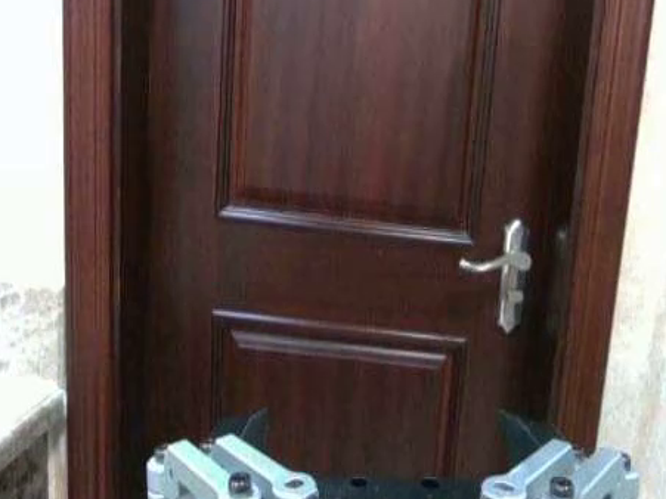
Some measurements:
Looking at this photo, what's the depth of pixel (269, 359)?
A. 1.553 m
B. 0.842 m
B
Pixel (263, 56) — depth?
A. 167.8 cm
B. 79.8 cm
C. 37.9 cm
B
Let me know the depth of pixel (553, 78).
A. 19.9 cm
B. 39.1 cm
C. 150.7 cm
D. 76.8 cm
D
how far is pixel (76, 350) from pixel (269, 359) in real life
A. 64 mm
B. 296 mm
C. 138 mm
B
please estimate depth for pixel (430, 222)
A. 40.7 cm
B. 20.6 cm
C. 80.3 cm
C
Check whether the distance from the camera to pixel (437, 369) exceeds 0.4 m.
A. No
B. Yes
B
